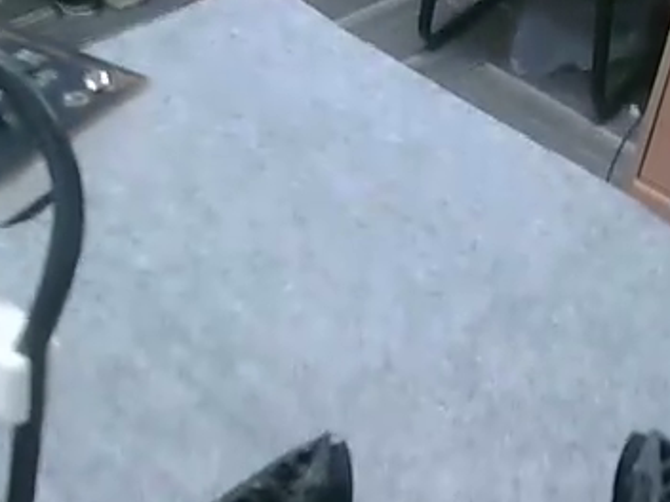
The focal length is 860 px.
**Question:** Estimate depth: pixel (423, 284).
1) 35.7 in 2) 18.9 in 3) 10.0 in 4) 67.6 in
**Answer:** 2) 18.9 in

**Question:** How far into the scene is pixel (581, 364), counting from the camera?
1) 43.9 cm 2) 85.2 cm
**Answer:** 1) 43.9 cm

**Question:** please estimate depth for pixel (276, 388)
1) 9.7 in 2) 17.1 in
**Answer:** 2) 17.1 in

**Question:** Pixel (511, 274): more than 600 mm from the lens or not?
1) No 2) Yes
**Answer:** 1) No

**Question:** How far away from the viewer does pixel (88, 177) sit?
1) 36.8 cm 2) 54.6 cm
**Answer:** 2) 54.6 cm

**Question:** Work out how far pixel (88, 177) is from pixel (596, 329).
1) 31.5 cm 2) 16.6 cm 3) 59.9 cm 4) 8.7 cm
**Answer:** 1) 31.5 cm

